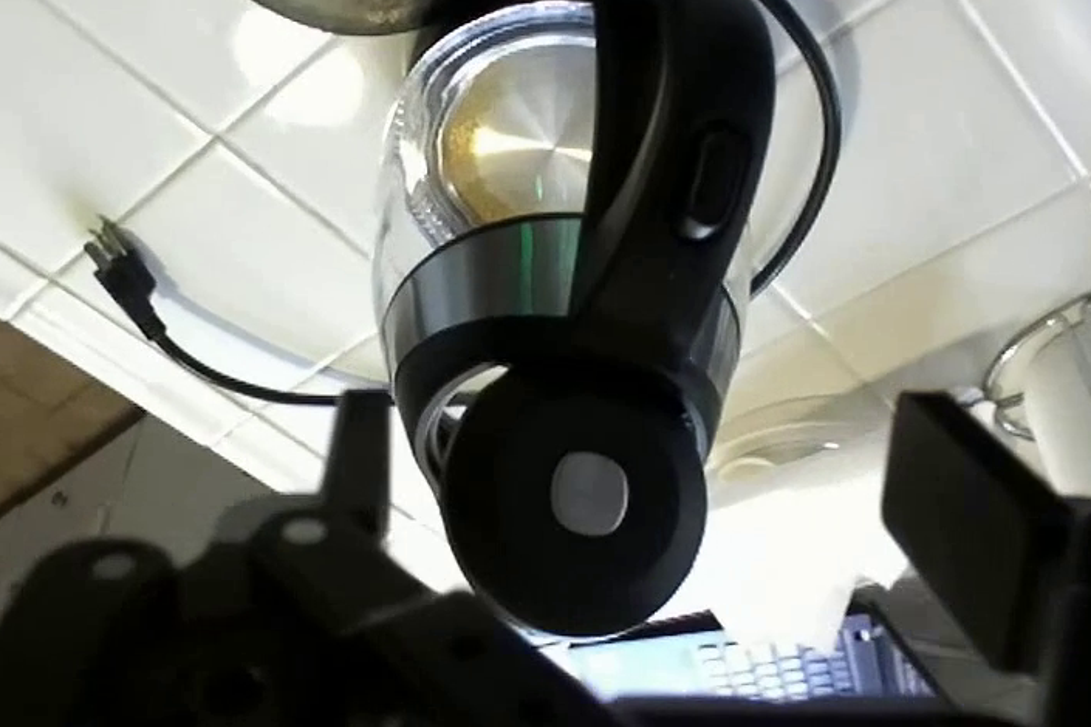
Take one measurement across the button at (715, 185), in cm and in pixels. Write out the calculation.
Physical span: about 3.7 cm
Edges: (705, 238), (728, 126)
Apparent span = sqrt((728 - 705)^2 + (238 - 126)^2) = 114 px
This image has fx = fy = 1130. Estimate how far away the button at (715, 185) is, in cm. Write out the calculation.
Distance from the camera = focal length * physical span / apparent span = 1130 * 3.7 / 114 = 36.7 cm
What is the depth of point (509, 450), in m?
0.362
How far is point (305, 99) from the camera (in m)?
0.564
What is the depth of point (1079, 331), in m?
0.626
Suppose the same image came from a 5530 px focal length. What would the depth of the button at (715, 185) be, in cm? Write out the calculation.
Distance from the camera = focal length * physical span / apparent span = 5530 * 3.7 / 114 = 179.5 cm
